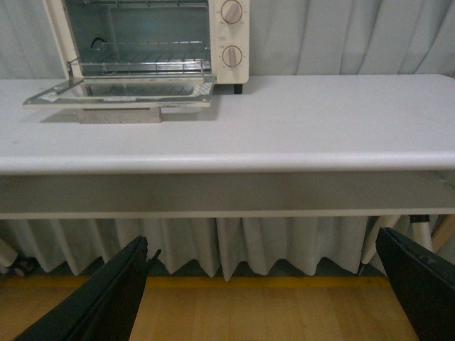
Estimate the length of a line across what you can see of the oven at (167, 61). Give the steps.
True size ≈ 36.6 cm
Edge pixels: (62, 61), (248, 61)
Size in the image = 248 - 62 = 186 px
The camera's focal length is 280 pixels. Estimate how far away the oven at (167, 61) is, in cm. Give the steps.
Distance from the camera = focal length × true size / size in the image = 280 × 36.6 / 186 = 55.1 cm
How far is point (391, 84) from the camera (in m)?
0.68
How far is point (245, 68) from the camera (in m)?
0.56
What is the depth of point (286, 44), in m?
0.67
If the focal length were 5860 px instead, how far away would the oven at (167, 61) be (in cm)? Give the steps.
Distance from the camera = focal length × true size / size in the image = 5860 × 36.6 / 186 = 1153.1 cm
